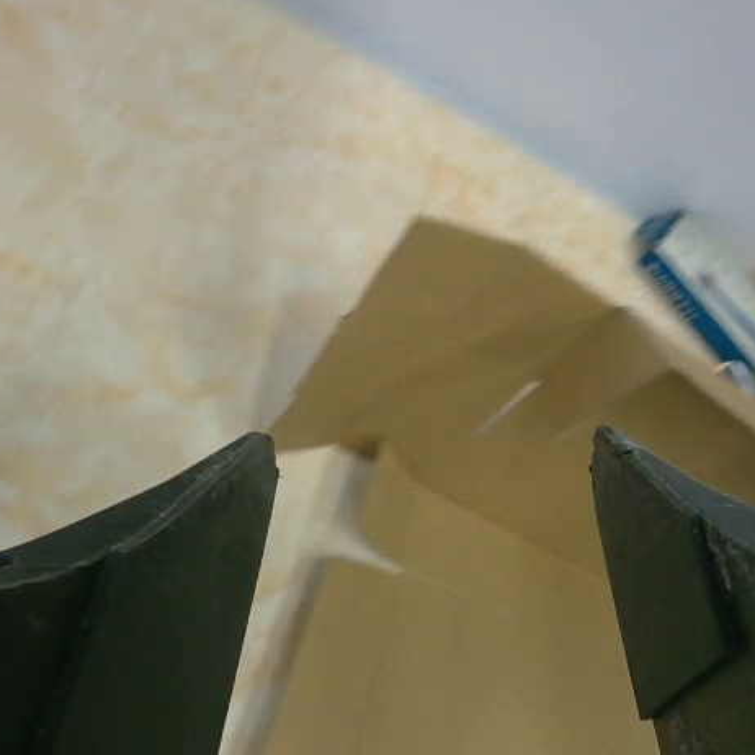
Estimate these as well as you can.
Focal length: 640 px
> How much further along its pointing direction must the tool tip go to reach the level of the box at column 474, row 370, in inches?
around 5.3 in
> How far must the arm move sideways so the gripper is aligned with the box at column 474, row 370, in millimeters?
right by 23 mm
